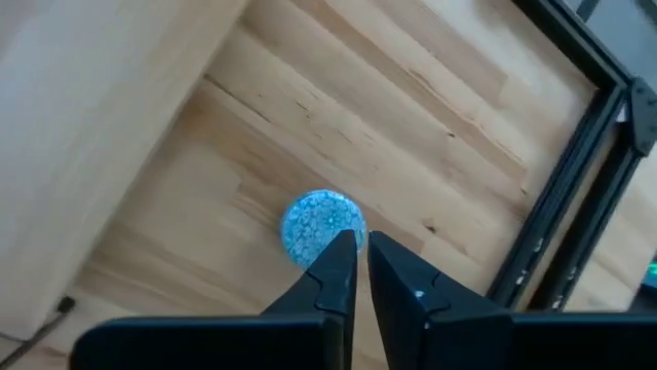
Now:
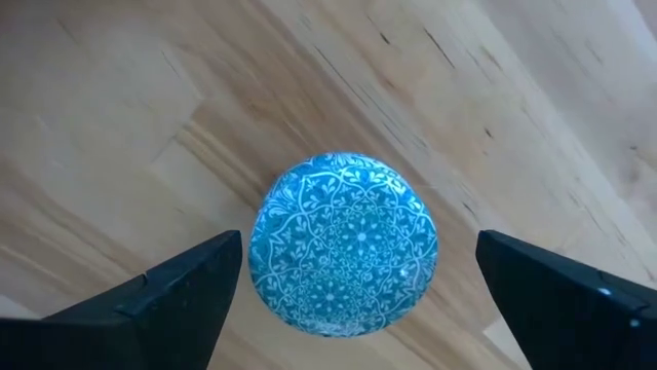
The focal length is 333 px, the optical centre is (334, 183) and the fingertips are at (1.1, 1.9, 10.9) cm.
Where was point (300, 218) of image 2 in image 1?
[304, 217]
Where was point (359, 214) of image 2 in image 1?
[327, 210]
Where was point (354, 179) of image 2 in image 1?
[322, 196]
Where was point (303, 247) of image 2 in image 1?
[308, 229]
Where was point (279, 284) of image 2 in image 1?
[300, 250]
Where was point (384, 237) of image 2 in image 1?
[340, 218]
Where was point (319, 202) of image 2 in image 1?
[310, 209]
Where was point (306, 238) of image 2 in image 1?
[308, 225]
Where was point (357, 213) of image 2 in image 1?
[327, 210]
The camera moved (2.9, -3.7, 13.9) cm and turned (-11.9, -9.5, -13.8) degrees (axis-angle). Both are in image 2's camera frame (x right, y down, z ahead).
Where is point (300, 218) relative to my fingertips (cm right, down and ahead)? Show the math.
Match in image 1: (304, 217)
Lens distortion: small
Corrected for the turn = (304, 217) rotated by (11.9, 9.5, 13.8) degrees = (360, 147)
Shift in y = 147 − 218 = -71 px
Pixels from centre = 147 − 183 = -36 px
Depth = (focal length × move down − pixels from centre × move ahead) ÷ shift = (333 × (-3.7) − (-36) × 13.9) ÷ (-71) = (-1232.1 − (-500.4)) ÷ (-71) = -731.7 ÷ (-71) = 10.3 cm
Right of the camera = (x − centre x) × depth ÷ focal length = (300 − 334) × 10.3 ÷ 333 = -1.1 cm
Down from the camera = (y − centre y) × depth ÷ focal length = (218 − 183) × 10.3 ÷ 333 = 1.1 cm
From the fingertips = (right, down, depth) − fingertips = (-1.1, 1.1, 10.3) − (1.1, 1.9, 10.9) = (-2.2, -0.8, -0.6) cm
Is that point where the fingertips would close? maybe
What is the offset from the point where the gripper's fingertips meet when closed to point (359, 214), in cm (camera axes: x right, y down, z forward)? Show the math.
Match in image 1: (327, 210)
Lens distortion: small
Corrected for the turn = (327, 210) rotated by (11.9, 9.5, 13.8) degrees = (384, 145)
Shift in y = 145 − 214 = -69 px
Pixels from centre = 145 − 183 = -38 px
Depth = (focal length × move down − pixels from centre × move ahead) ÷ shift = (333 × (-3.7) − (-38) × 13.9) ÷ (-69) = (-1232.1 − (-528.2)) ÷ (-69) = -703.9 ÷ (-69) = 10.2 cm
Right of the camera = (x − centre x) × depth ÷ focal length = (359 − 334) × 10.2 ÷ 333 = 0.8 cm
Down from the camera = (y − centre y) × depth ÷ focal length = (214 − 183) × 10.2 ÷ 333 = 0.9 cm
From the fingertips = (right, down, depth) − fingertips = (0.8, 0.9, 10.2) − (1.1, 1.9, 10.9) = (-0.3, -1.0, -0.7) cm
Is that point where the fingertips would close? maybe
